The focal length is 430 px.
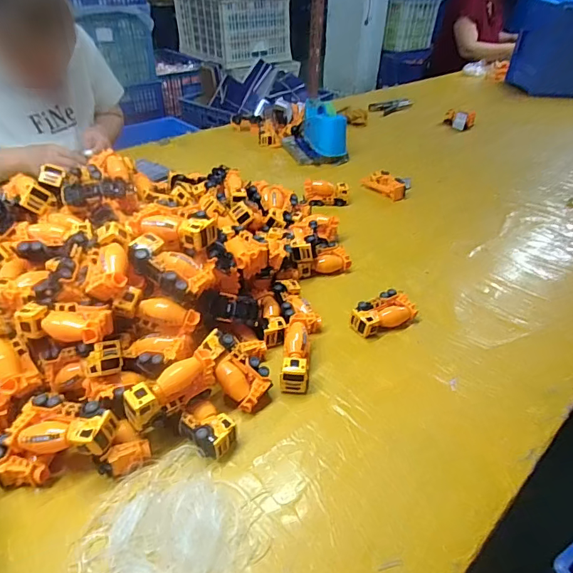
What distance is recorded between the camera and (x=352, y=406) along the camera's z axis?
0.55 metres

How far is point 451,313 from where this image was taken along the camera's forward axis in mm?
732

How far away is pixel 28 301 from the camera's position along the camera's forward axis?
532 mm

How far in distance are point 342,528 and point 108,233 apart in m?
0.45

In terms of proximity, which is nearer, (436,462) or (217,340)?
(436,462)

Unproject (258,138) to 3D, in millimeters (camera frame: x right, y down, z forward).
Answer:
(-84, -448, 1320)

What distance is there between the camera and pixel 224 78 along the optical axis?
2633 mm

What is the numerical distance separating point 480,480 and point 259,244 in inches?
16.35

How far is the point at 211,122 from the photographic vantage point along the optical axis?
2729 millimetres

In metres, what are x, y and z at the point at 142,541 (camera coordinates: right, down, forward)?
(-0.138, 0.245, 0.408)

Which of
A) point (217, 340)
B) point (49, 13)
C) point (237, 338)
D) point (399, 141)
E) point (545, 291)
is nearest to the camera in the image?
point (217, 340)

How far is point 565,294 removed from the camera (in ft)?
2.46

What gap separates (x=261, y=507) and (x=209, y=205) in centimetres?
54.0

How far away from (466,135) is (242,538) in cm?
161.6

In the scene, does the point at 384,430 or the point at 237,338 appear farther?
the point at 237,338

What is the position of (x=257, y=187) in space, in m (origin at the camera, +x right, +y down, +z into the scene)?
(-0.059, -0.207, 0.911)

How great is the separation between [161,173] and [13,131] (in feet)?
1.22

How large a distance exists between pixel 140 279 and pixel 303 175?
0.70 meters

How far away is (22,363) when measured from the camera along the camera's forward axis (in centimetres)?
52.0

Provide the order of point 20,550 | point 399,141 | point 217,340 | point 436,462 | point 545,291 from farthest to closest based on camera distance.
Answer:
1. point 399,141
2. point 545,291
3. point 217,340
4. point 436,462
5. point 20,550

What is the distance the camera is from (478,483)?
476mm

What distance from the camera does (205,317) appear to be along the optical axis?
0.62m

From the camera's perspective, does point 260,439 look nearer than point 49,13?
Yes
